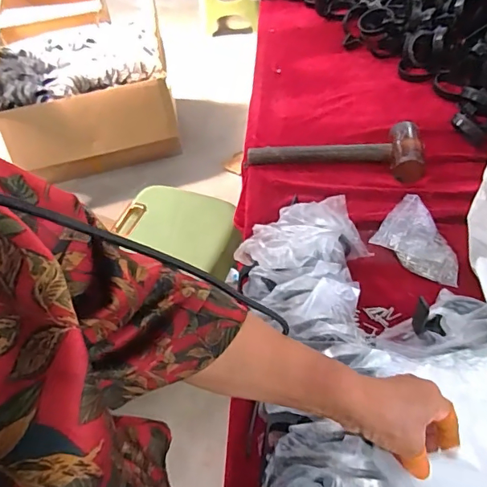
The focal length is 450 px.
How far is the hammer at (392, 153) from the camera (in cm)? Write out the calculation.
Edges: (246, 152), (423, 152)
Real size across the line of sight ≈ 30.5 cm
Size in the image = 423 − 246 = 177 px
Distance = focal length × real size ÷ size in the image = 450 × 30.5 ÷ 177 = 77.5 cm
